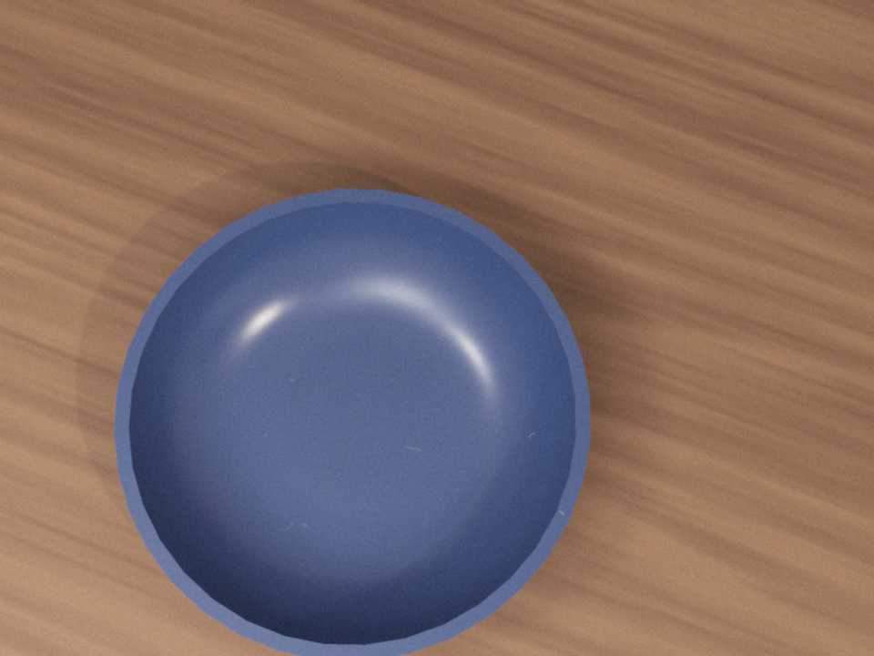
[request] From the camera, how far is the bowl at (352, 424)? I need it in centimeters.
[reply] Approx. 25.5 cm.
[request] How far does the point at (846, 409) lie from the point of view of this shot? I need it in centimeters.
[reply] Approx. 26.0 cm.
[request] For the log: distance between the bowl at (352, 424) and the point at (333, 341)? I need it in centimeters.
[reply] Approx. 1.9 cm.
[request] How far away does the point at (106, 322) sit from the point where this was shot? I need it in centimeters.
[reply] Approx. 26.5 cm.
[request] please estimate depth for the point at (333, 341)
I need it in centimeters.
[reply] Approx. 26.0 cm.
